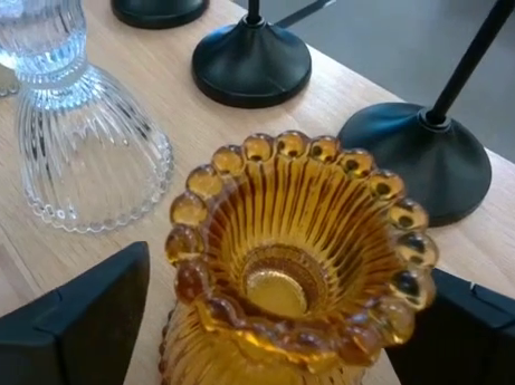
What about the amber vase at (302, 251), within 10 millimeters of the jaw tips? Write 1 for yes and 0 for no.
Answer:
0
